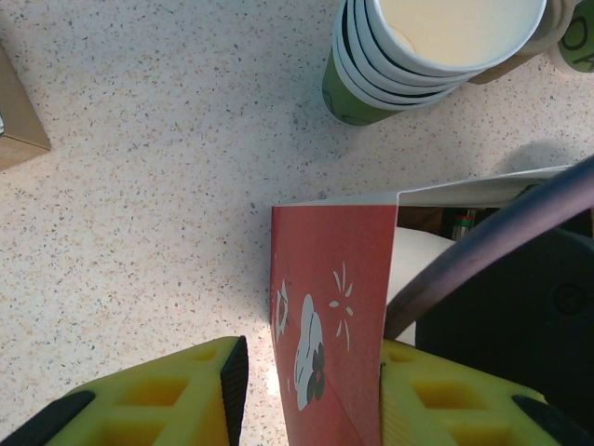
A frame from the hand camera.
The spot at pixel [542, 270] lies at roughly seven centimetres from the camera.
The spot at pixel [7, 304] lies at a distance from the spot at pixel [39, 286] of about three centimetres.
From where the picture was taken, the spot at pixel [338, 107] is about twenty-nine centimetres away.
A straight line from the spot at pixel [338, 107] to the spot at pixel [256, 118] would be eight centimetres long.
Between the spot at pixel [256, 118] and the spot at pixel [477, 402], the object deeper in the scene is the spot at pixel [256, 118].
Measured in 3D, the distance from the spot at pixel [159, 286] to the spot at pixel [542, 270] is thirty centimetres.
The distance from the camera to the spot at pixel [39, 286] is thirty-one centimetres.
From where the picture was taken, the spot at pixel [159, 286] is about thirty-two centimetres away.
